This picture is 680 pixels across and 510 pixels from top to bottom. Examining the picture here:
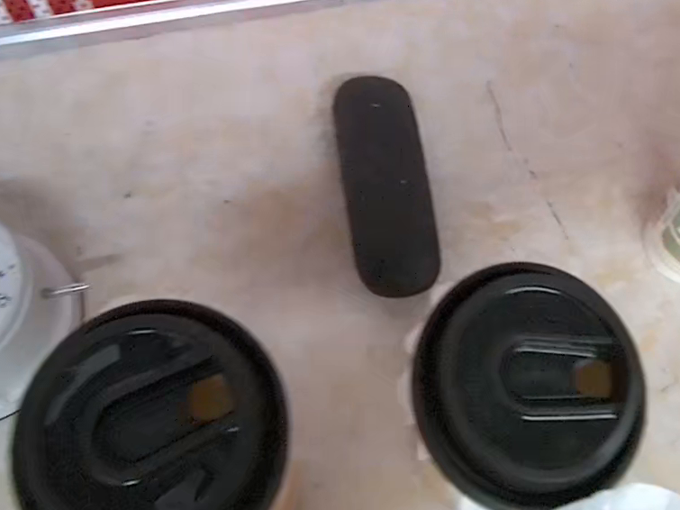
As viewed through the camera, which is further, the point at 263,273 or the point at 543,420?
the point at 263,273

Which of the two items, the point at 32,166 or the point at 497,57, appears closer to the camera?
the point at 32,166

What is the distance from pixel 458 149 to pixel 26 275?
29.7 cm

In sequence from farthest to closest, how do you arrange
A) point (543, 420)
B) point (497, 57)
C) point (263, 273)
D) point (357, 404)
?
1. point (497, 57)
2. point (263, 273)
3. point (357, 404)
4. point (543, 420)

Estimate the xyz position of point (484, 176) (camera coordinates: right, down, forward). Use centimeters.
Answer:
(11.3, -5.6, 45.8)

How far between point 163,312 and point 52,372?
0.124 feet

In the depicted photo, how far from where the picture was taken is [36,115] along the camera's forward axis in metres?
0.489

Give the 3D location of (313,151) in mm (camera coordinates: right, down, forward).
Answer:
(-15, -71, 470)

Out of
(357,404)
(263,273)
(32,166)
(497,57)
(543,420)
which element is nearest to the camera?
(543,420)

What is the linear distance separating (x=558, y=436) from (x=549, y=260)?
25.1cm

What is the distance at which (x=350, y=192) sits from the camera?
41.9 cm

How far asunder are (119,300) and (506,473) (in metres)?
0.308

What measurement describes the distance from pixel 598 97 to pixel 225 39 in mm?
306

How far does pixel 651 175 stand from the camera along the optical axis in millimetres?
455

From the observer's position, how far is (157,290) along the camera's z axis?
0.426 metres

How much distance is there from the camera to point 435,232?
1.349ft

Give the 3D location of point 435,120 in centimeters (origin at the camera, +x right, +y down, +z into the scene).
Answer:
(7.9, -9.8, 48.0)

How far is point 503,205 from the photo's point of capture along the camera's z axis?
1.464ft

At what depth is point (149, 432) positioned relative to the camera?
0.206 metres

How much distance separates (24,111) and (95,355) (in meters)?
0.338

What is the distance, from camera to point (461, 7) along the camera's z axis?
530mm

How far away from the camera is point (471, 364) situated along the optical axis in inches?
8.06

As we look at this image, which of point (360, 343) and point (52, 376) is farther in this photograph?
point (360, 343)
